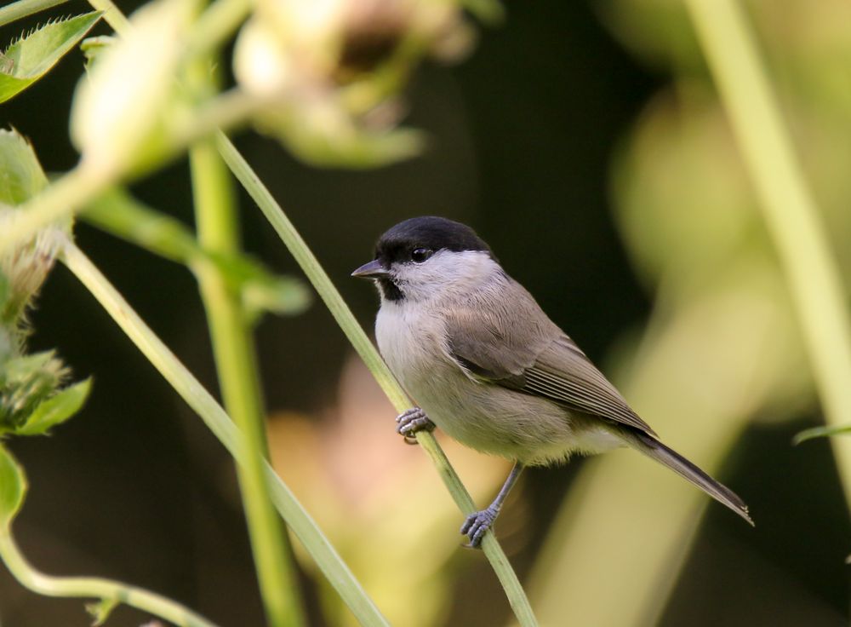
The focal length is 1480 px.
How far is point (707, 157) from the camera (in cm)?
22.7
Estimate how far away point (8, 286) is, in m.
0.122
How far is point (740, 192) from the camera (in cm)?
22.6
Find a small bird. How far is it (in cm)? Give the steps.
Pixel: (494, 363)
Endpoints: (375, 257), (750, 520)
Size in the image = sqrt((750 - 375)^2 + (520 - 257)^2) = 458 px
True size: about 7.2 cm
Distance = focal length * true size / size in the image = 1480 * 7.2 / 458 = 23.3 cm
